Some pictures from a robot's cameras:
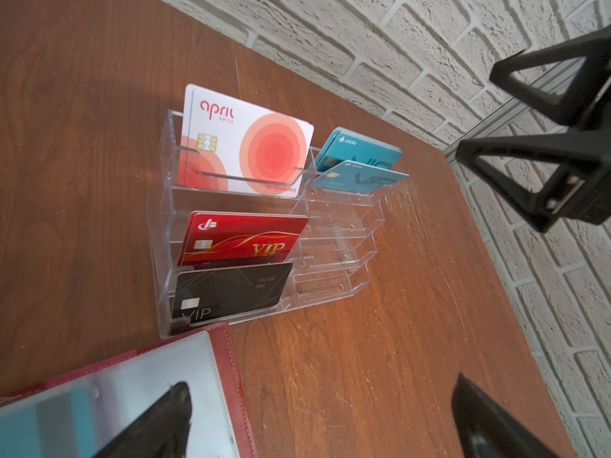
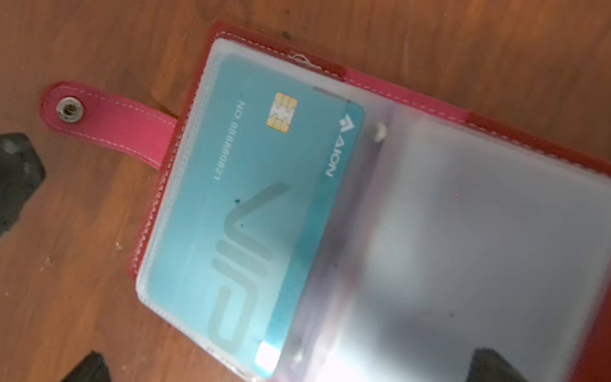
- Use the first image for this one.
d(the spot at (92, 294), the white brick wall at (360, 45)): 48 cm
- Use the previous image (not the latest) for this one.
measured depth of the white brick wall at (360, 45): 44 cm
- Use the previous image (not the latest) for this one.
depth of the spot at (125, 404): 16 cm
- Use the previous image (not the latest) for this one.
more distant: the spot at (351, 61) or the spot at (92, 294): The spot at (351, 61)
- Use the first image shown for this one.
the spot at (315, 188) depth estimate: 23 cm
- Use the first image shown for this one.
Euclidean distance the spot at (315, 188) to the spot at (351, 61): 34 cm
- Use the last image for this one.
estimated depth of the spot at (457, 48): 13 cm
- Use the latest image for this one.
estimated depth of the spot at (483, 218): 12 cm
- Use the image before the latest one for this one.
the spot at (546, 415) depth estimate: 45 cm
